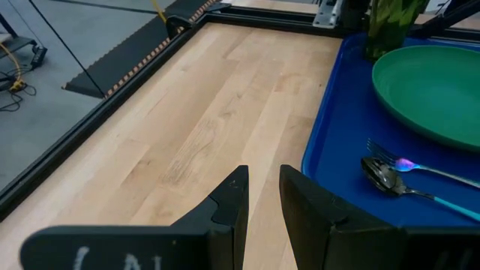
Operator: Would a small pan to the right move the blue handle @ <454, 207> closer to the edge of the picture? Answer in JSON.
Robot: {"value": "no"}
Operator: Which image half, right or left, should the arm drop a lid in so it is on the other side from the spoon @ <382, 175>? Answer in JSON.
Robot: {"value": "left"}
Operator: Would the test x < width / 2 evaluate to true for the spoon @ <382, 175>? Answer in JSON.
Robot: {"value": "no"}
